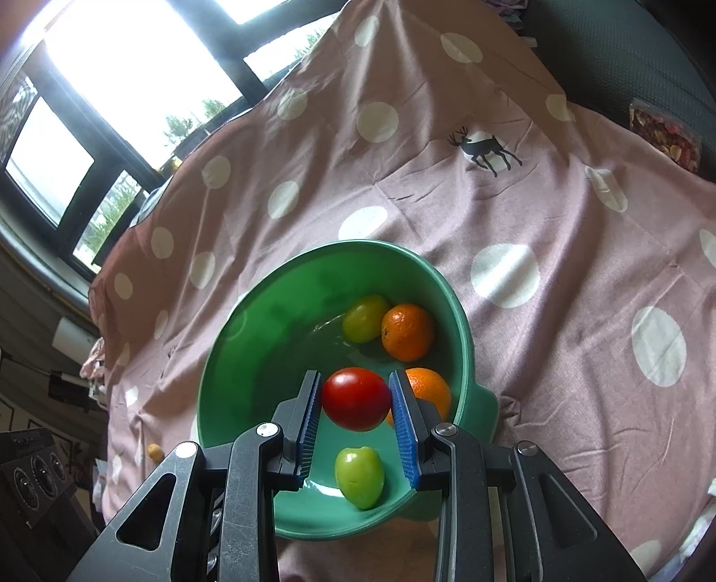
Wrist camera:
Seen from the camera, the spot at column 505, row 458 lies at a depth of 6.7 cm.
The distance between the lens and the small yellow fruit at column 155, row 451 is 28.7 cm.
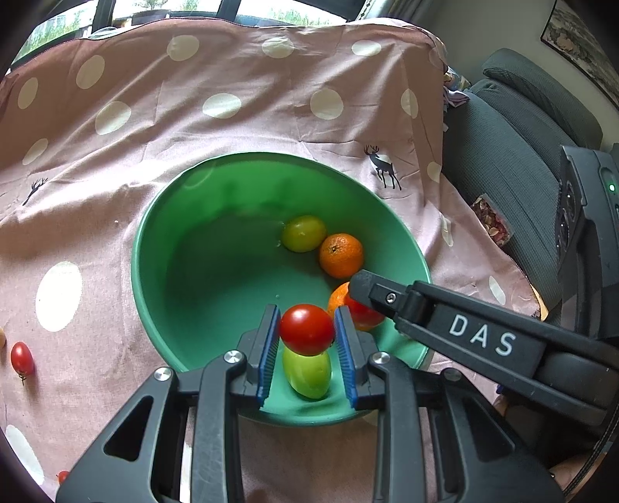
Seen from the camera, the green bowl at column 166, row 216 lies at a depth of 13.5 cm.
The distance between the lens and the spot at column 241, row 158 is 17.8 cm.
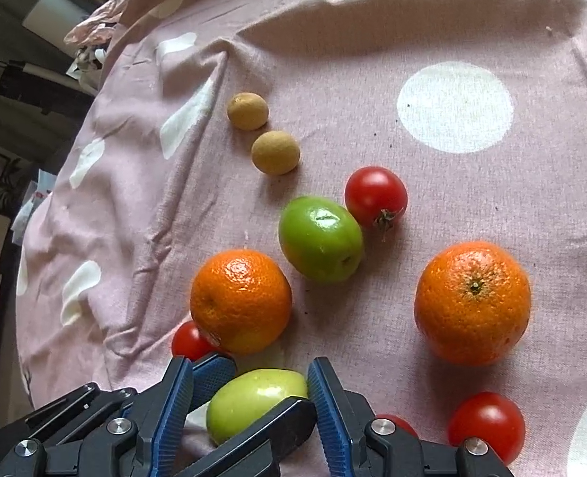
Seen from the camera, the red tomato at column 190, row 340 lies at a depth of 14.5 cm.
The distance between the lens and the darker green fruit at column 320, row 239 is 12.6 cm.
